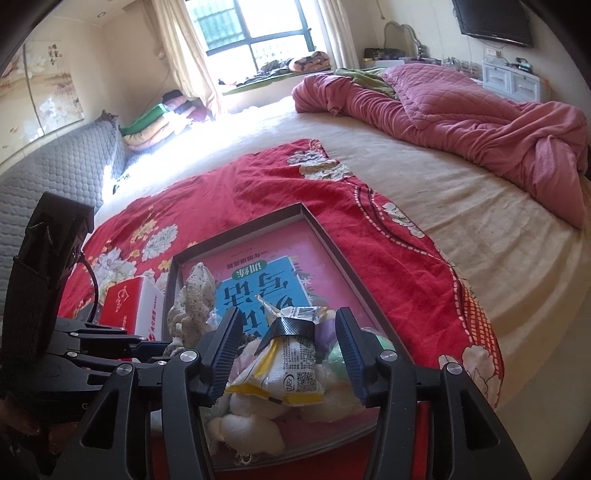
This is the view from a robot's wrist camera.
Please tell me the depth of point (100, 260) as seen from the camera. Round it. Say it as you would aloud.
forty-eight centimetres
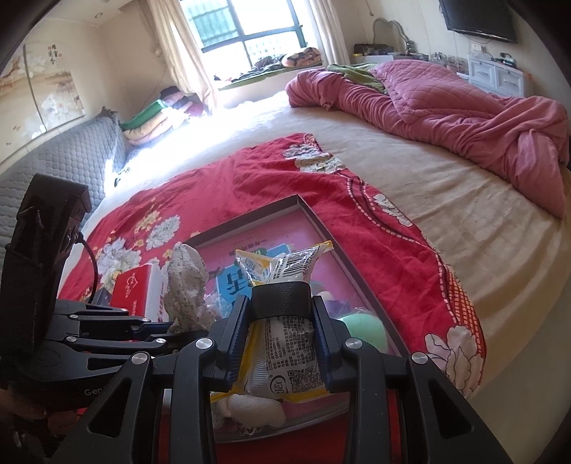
Please tell me the depth of point (311, 95) as seen from the camera. Round it. Say it as you would aloud.
eighty-two centimetres
